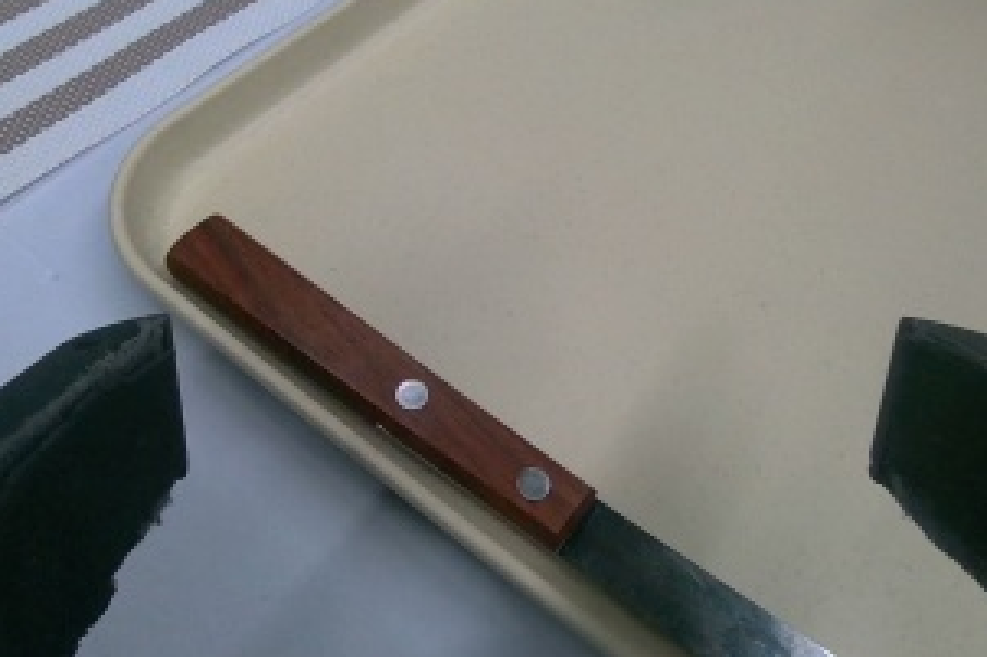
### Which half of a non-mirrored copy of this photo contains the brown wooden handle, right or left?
left

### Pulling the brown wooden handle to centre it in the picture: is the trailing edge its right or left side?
left

